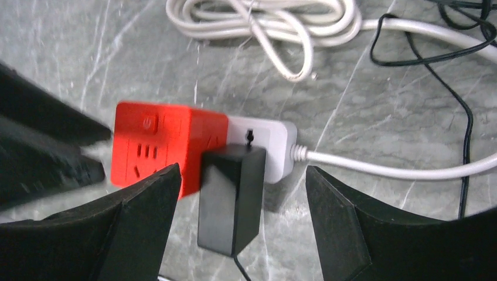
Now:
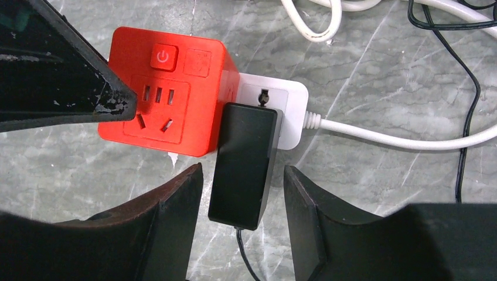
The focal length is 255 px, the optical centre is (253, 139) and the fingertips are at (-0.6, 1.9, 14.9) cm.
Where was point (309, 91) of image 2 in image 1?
[298, 124]
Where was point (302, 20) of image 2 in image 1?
[281, 62]
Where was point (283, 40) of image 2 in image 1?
[272, 79]
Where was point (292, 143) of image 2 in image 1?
[277, 177]
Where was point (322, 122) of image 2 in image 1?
[308, 155]
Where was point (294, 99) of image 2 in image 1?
[276, 138]
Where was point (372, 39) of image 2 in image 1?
[356, 69]
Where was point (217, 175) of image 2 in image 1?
[201, 212]
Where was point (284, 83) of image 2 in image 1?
[266, 123]
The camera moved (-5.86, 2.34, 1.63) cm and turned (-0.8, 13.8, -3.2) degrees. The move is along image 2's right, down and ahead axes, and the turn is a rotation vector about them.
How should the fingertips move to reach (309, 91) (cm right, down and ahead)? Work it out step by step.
Match in image 1: (298, 124)
Lens distortion: small
Corrected for the turn = (298, 124) rotated by (0.8, -13.8, 3.2) degrees = (237, 121)
Disparity in x = 237 − 309 = -72 px
Pixels from centre = 237 − 253 = -16 px
Depth = (focal length × move right − pixels from centre × move ahead) / disparity = (255 × (-5.86) − (-16) × 1.63) / (-72) = (-1494.3 − (-26.08)) / (-72) = -1468.22 / (-72) = 20.4 cm
Right of the camera = (x − centre x) × depth / focal length = (309 − 253) × 20.4 / 255 = 4.5 cm
Down from the camera = (y − centre y) × depth / focal length = (91 − 139) × 20.4 / 255 = -3.8 cm
From the fingertips = (right, down, depth) − fingertips = (4.5, -3.8, 20.4) − (-0.6, 1.9, 14.9) = (5.1, -5.7, 5.5) cm
Is that point where the fingertips would close? no
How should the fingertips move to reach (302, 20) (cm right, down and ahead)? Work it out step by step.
Match in image 1: (281, 62)
Lens distortion: small
Corrected for the turn = (281, 62) rotated by (0.8, -13.8, 3.2) degrees = (224, 58)
Disparity in x = 224 − 302 = -78 px
Pixels from centre = 224 − 253 = -29 px
Depth = (focal length × move right − pixels from centre × move ahead) / disparity = (255 × (-5.86) − (-29) × 1.63) / (-78) = (-1494.3 − (-47.27)) / (-78) = -1447.03 / (-78) = 18.6 cm
Right of the camera = (x − centre x) × depth / focal length = (302 − 253) × 18.6 / 255 = 3.6 cm
Down from the camera = (y − centre y) × depth / focal length = (20 − 139) × 18.6 / 255 = -8.7 cm
From the fingertips = (right, down, depth) − fingertips = (3.6, -8.7, 18.6) − (-0.6, 1.9, 14.9) = (4.2, -10.6, 3.7) cm
Is that point where the fingertips would close? no
